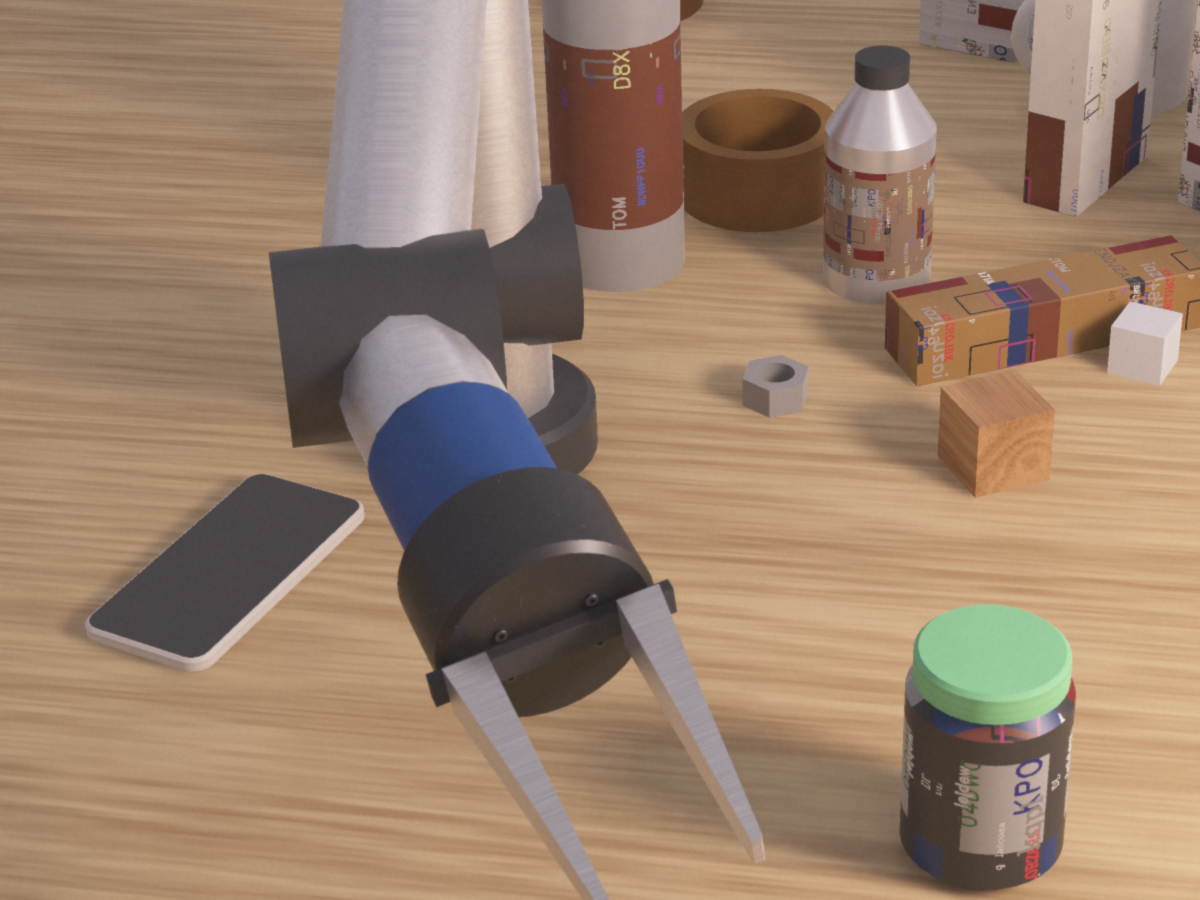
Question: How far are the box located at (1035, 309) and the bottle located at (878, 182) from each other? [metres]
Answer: approximately 0.11 m

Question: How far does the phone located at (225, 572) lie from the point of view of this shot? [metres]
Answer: approximately 1.20 m

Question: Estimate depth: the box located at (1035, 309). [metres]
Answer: approximately 1.33 m

